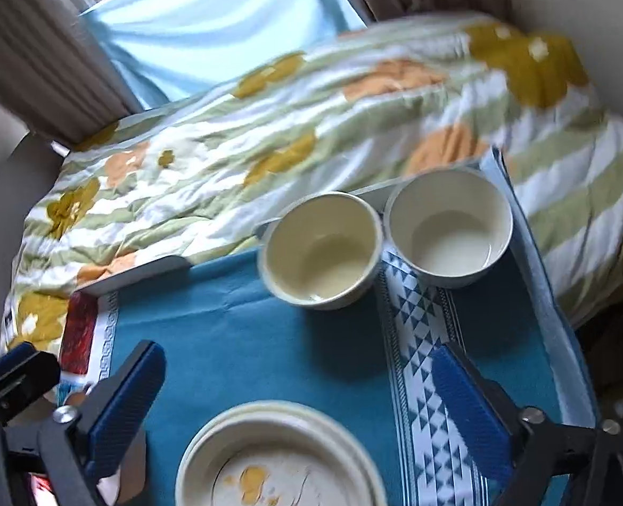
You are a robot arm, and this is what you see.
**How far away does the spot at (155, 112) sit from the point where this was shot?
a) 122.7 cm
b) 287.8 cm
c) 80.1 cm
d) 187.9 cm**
a)

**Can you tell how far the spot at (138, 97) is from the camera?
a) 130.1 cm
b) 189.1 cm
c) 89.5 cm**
a)

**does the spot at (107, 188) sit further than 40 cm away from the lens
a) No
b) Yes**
b)

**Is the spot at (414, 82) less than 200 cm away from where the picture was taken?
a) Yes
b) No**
a)

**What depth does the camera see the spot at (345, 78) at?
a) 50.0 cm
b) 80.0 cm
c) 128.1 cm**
b)

